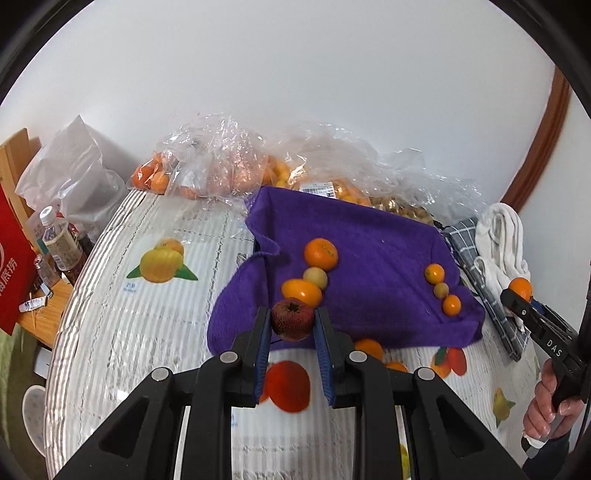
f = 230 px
[request] I need to know which of the purple towel located at x=369, y=236 and the orange kumquat located at x=301, y=292 is farther from the camera.
[reply] The purple towel.
[request] Range to the pale round fruit located at x=315, y=278? Answer in m. No need to be exact.
[reply] About 0.24 m.
[request] What's the depth of the spot at x=313, y=149 in this frame? Answer in m. No need to be exact.
[reply] About 0.34 m.
[request] Please report the distance between the lens and the mandarin located at x=320, y=253. Answer in m. No need to be exact.
[reply] About 0.26 m.
